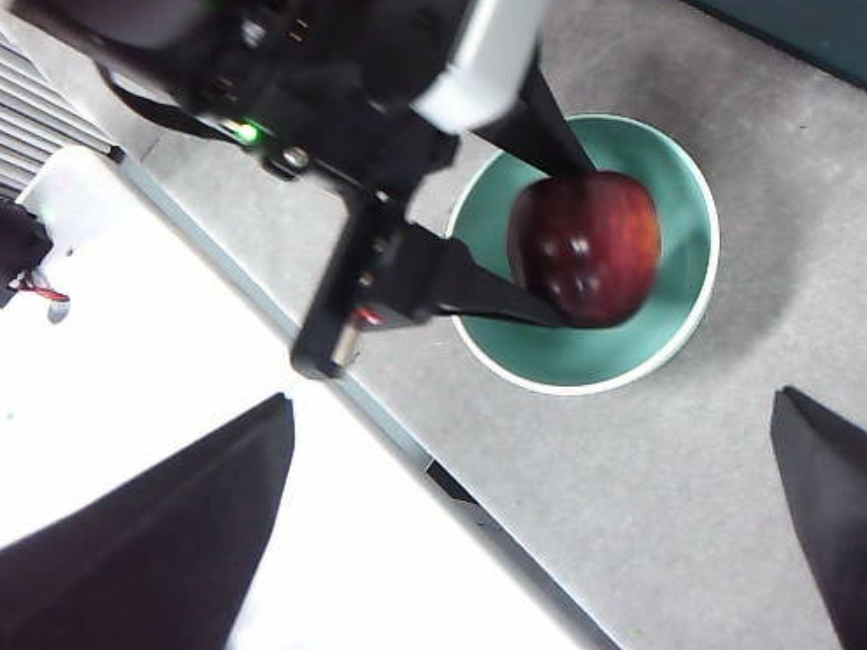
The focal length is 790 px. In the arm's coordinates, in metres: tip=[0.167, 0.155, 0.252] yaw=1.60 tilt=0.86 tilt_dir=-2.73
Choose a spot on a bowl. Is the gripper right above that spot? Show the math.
Bowl: pixel (678, 195)
Spot straight below the gripper: (760, 512)
Offset right in the image ≈ -0.014 m
Offset up in the image ≈ 0.123 m
Image right, in the arm's axes = (cos(yaw), sin(yaw)) = (cos(1.60), sin(1.60)) = (-0.029, 1.000)
Image up, in the arm's axes = (-sin(yaw), cos(yaw)) = (-1.000, -0.029)
Move = offset right · image right + offset up · image up = -0.014 · (-0.029, 1.000) + 0.123 · (-1.000, -0.029) = (-0.123, -0.018) m
Goal = tip + move = (0.167, 0.155) + (-0.123, -0.018) = (0.044, 0.137) m
Length of the move = √((-0.123)² + (-0.018)²) = 0.124 m
Lined up (within 0.02 m)? 0.124 ≥ 0.02, so no
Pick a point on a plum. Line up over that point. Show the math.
Plum: pixel (585, 248)
Spot straight below the gripper: (760, 512)
Offset right in the image ≈ -0.038 m
Offset up in the image ≈ 0.082 m
Image right, in the arm's axes = (cos(yaw), sin(yaw)) = (cos(1.60), sin(1.60)) = (-0.029, 1.000)
Image up, in the arm's axes = (-sin(yaw), cos(yaw)) = (-1.000, -0.029)
Move = offset right · image right + offset up · image up = -0.038 · (-0.029, 1.000) + 0.082 · (-1.000, -0.029) = (-0.081, -0.040) m
Goal = tip + move = (0.167, 0.155) + (-0.081, -0.040) = (0.086, 0.115) m
Length of the move = √((-0.081)² + (-0.040)²) = 0.090 m
Lined up to begin with (within 0.02 m)? 0.090 ≥ 0.02, so no
